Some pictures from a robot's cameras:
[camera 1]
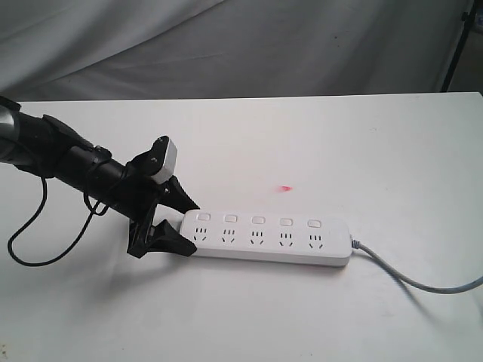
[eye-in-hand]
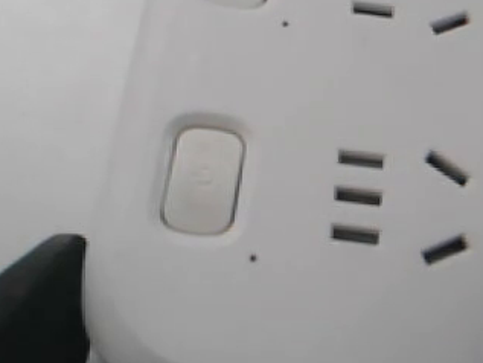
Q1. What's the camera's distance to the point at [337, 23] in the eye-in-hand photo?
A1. roughly 12.8 centimeters

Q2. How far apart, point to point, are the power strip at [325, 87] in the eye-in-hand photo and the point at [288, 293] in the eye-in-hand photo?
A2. roughly 3.5 centimeters

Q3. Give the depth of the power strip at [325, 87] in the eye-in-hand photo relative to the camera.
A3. roughly 12.3 centimeters

